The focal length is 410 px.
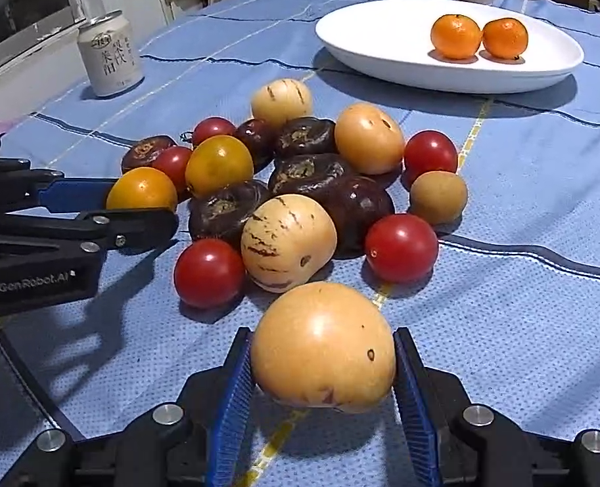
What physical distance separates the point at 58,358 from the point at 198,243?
0.09 metres

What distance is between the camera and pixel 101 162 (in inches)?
11.41

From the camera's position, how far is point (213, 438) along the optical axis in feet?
0.25

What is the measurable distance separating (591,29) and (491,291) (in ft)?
1.81

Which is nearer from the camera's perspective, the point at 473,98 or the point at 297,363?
the point at 297,363

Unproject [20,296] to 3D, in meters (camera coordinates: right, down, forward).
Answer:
(-0.089, 0.017, 0.105)

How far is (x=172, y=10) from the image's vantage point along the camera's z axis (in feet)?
4.67

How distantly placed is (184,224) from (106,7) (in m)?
1.45

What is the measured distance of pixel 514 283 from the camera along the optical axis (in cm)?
15.6

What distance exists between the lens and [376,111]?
0.693ft

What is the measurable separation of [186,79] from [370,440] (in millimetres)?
382

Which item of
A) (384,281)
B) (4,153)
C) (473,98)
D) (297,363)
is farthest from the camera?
(4,153)

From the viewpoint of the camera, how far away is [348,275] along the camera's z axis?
6.96 inches

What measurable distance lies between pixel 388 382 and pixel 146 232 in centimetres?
12.3

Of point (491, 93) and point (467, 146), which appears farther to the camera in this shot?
point (491, 93)

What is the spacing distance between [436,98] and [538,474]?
278mm

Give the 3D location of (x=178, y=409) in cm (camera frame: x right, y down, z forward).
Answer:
(-2.7, 3.6, 8.0)

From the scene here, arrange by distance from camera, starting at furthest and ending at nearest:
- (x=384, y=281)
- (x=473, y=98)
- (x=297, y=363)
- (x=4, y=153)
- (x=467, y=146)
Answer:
(x=4, y=153) → (x=473, y=98) → (x=467, y=146) → (x=384, y=281) → (x=297, y=363)

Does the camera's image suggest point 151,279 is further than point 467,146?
No

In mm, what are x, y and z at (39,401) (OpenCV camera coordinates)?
(-117, 70, 143)

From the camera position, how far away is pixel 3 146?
14.37 inches

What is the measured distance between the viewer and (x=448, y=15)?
307 millimetres

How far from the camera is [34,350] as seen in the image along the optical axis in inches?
6.45
